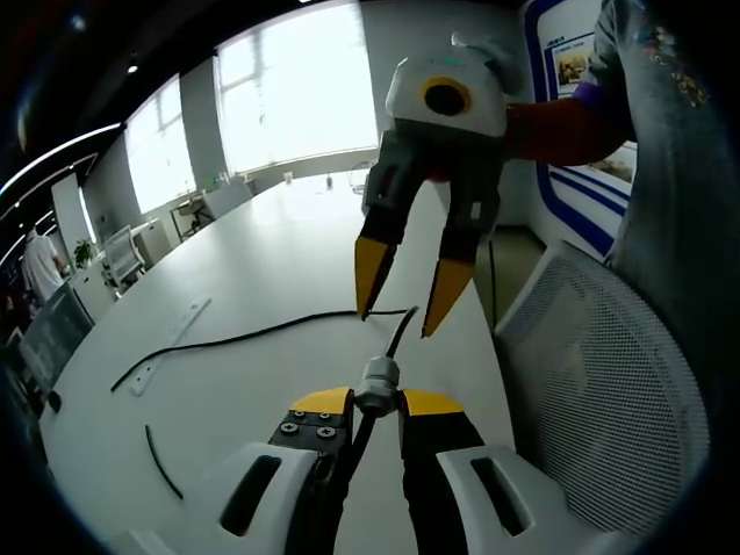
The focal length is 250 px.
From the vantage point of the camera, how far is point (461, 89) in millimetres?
97

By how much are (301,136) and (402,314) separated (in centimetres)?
248.6

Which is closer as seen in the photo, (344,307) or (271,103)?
(344,307)

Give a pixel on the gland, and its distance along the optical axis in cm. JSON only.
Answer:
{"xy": [378, 382], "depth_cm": 10.8}

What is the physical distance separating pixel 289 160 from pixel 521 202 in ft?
8.09

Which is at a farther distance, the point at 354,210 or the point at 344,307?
the point at 354,210

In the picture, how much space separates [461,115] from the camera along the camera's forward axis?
4.50 inches

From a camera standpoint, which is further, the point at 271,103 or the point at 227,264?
the point at 271,103

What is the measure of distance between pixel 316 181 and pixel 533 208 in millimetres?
2076

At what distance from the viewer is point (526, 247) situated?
203.6 centimetres

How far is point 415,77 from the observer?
101 mm

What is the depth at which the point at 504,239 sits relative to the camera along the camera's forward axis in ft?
7.25

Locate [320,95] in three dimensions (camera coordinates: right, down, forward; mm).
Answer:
(-503, -1799, 1921)

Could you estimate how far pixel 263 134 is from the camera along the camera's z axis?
2.22 meters

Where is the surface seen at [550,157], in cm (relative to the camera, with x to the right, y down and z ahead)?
(20.4, -13.8, 20.1)

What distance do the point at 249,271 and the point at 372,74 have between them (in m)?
2.14

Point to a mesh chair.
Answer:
(604, 394)

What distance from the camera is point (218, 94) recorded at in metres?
1.92

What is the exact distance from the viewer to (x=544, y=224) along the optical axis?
1870 millimetres
